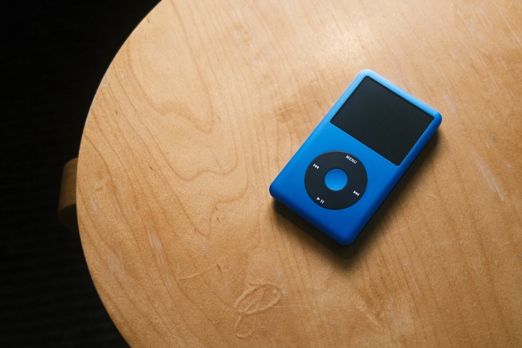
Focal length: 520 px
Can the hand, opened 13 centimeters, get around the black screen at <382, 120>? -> Yes
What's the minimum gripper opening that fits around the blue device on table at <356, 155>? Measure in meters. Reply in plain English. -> The true width of the blue device on table at <356, 155> is 0.06 meters.
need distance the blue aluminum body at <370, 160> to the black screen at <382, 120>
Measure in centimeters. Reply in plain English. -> The blue aluminum body at <370, 160> and the black screen at <382, 120> sit about 3 centimeters from each other.
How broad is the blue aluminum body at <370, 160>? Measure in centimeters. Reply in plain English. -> The blue aluminum body at <370, 160> is roughly 6 centimeters across.
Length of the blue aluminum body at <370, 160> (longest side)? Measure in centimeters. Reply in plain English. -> The length of the blue aluminum body at <370, 160> is about 10 centimeters.
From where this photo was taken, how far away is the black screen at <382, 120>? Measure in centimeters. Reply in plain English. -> The range from the camera to the black screen at <382, 120> is 34 centimeters.
